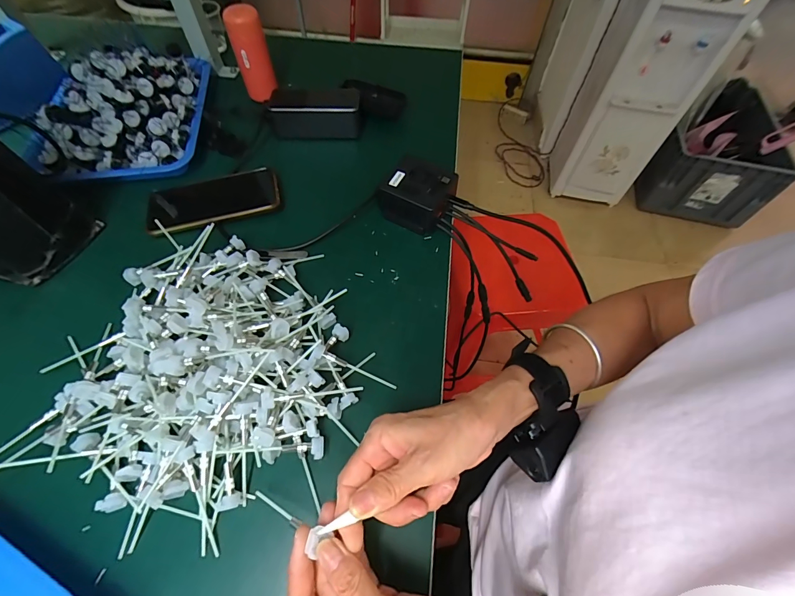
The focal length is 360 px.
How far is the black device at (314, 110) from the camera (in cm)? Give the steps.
Edge pixels: (268, 113), (360, 113)
Actual size ≈ 13.8 cm
Apparent size = 360 − 268 = 92 px
Depth = focal length × actual size / apparent size = 360 × 13.8 / 92 = 54.0 cm
